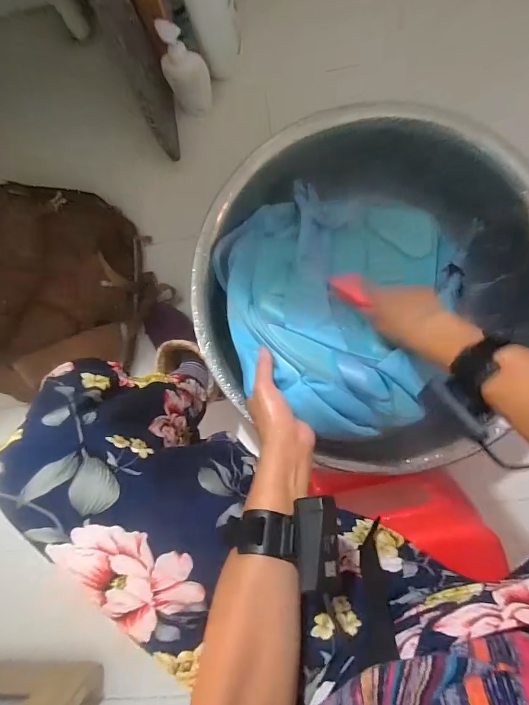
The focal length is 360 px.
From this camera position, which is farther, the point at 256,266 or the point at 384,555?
the point at 256,266

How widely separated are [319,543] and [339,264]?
43.0 centimetres

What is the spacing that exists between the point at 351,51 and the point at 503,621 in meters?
0.912

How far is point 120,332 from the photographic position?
0.676 metres

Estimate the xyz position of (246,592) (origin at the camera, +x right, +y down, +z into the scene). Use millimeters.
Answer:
(-15, 193, 292)

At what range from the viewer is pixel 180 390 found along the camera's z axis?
0.486m

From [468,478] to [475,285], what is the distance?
387 mm

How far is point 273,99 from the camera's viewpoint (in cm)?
74.4

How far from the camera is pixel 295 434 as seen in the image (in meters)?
0.367

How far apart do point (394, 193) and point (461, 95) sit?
75.1 centimetres

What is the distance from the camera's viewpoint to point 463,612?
292 mm

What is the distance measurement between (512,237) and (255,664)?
65.1cm

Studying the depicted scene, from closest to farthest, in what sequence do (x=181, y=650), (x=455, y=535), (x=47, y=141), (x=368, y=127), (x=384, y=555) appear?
1. (x=181, y=650)
2. (x=384, y=555)
3. (x=455, y=535)
4. (x=368, y=127)
5. (x=47, y=141)

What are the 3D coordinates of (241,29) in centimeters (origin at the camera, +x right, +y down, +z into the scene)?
(-4.5, -61.9, 69.7)

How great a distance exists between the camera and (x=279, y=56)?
0.713 m

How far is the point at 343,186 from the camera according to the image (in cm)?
61.9

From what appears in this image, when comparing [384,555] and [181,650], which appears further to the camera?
[384,555]

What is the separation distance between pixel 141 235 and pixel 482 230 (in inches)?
24.88

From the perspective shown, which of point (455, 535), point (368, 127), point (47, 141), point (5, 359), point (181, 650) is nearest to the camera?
point (181, 650)

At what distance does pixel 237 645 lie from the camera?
0.271 m

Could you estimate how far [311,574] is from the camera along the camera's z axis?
0.284 metres

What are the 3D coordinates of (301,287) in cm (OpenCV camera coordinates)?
(5.5, -9.6, 53.9)

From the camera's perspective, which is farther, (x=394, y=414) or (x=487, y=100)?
(x=487, y=100)
